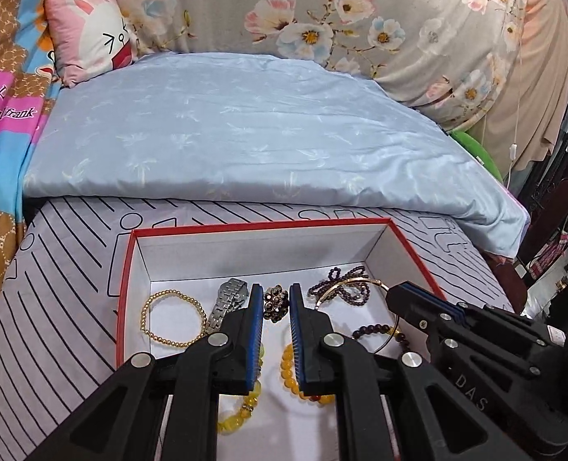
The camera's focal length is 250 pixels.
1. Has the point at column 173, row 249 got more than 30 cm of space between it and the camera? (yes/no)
No
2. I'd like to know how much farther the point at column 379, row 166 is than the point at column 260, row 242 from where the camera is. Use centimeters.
Approximately 18.1 cm
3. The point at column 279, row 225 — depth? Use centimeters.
Approximately 19.7 cm
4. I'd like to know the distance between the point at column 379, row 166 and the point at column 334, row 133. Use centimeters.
Approximately 11.2 cm
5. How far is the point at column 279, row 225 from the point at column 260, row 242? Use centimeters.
Approximately 2.1 cm
